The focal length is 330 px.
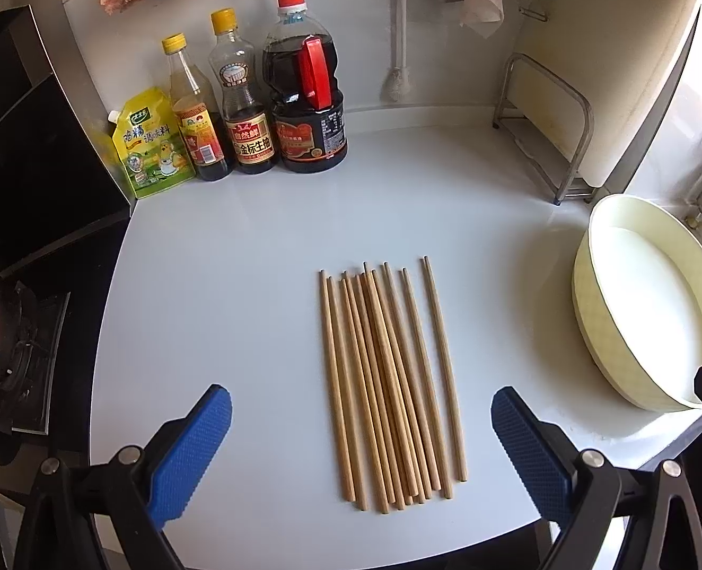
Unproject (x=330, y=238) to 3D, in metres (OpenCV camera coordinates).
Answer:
(-0.025, -0.056, 0.387)

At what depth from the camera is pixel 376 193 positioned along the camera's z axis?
0.43 meters

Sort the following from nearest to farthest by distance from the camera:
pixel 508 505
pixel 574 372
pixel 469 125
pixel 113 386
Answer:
pixel 508 505 < pixel 574 372 < pixel 113 386 < pixel 469 125

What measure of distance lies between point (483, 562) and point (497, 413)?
0.23 meters

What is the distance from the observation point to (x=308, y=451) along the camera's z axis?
26.1cm

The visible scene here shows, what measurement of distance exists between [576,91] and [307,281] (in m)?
0.42

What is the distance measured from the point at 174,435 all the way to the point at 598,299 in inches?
12.94

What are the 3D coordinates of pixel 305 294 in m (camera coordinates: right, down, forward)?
(-0.049, 0.010, 0.348)

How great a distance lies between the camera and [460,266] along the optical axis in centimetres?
35.5

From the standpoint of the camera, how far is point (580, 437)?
238 millimetres

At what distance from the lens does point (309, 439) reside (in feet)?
0.87

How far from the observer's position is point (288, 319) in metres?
0.33

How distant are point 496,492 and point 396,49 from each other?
0.57 m

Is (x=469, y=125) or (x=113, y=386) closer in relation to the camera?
(x=113, y=386)

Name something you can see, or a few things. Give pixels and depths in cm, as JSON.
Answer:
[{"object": "cutting board", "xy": [563, 122], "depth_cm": 33.7}, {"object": "white counter", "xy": [235, 291], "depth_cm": 35.7}, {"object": "yellow pouch", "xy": [151, 142], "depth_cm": 42.2}]

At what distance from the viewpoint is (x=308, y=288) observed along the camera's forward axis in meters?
0.35

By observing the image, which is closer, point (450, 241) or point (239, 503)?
point (239, 503)

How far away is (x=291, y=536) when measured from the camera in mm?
217
